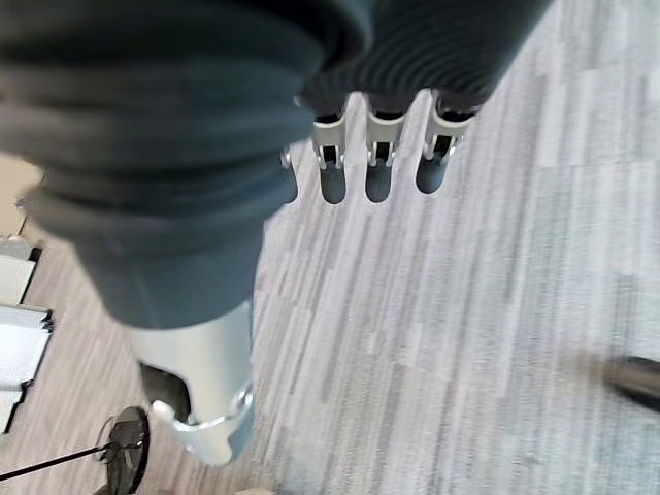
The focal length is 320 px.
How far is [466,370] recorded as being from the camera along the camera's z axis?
2.112 ft

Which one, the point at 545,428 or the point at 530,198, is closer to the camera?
the point at 545,428

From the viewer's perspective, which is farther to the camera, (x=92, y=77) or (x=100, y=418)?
(x=100, y=418)

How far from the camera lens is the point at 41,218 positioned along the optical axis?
0.045 metres

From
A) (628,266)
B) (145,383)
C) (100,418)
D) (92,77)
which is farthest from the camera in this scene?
(100,418)

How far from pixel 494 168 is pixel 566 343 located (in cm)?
39.4

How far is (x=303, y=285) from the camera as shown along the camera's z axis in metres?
1.016

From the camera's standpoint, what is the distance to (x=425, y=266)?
767 mm

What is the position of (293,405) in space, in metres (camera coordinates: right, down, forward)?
(-0.065, 0.393, 0.898)

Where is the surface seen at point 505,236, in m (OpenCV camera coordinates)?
(0.389, -0.056, 0.673)

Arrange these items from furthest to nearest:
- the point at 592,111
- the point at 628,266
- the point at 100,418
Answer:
the point at 100,418
the point at 592,111
the point at 628,266

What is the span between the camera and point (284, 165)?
0.055m

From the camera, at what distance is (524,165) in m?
0.693

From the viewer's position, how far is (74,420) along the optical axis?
1.912 m

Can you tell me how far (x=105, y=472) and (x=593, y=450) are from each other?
1829 mm

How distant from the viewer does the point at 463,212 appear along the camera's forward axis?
74.7 centimetres

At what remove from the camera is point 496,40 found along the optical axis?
56mm

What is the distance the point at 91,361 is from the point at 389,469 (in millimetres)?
2073

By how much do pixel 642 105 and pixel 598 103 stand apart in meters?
0.071

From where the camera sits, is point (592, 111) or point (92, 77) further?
point (592, 111)

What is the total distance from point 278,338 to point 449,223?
59.7 centimetres

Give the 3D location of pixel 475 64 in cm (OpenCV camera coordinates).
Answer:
(3.0, -3.8, 6.2)

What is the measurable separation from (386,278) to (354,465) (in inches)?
17.18
